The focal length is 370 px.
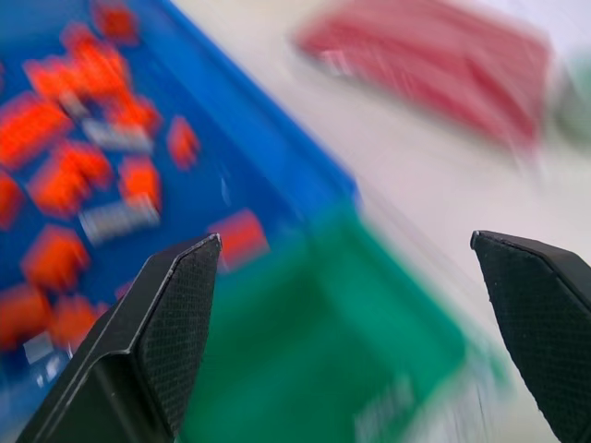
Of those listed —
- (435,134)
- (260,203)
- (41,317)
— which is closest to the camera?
(41,317)

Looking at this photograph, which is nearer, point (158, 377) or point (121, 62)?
point (158, 377)

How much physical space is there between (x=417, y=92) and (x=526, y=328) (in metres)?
0.353

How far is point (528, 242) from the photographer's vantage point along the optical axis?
84 mm

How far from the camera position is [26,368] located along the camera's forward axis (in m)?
0.190

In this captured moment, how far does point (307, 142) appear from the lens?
0.274 meters

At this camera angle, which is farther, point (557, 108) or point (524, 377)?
point (557, 108)

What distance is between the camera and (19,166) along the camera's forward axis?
26.2 centimetres

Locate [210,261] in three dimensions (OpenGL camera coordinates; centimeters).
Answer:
(-2.0, -1.0, -9.2)

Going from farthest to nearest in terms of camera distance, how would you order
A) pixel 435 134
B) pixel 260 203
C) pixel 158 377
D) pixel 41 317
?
pixel 435 134
pixel 260 203
pixel 41 317
pixel 158 377

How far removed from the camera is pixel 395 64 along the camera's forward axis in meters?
0.402

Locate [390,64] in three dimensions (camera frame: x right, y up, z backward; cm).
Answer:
(11.0, 17.4, -40.0)

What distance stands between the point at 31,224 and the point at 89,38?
212mm

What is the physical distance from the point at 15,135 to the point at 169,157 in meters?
0.118

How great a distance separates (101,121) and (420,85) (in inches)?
12.52

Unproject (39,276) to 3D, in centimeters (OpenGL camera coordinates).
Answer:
(-15.1, -3.3, -21.6)

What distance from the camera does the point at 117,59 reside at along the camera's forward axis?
0.343m

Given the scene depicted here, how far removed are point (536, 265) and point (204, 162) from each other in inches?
10.03

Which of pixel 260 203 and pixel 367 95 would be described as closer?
pixel 260 203

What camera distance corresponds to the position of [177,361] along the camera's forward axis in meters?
0.069

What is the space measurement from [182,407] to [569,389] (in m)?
0.073

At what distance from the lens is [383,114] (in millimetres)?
384

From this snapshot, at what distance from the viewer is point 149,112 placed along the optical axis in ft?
1.032
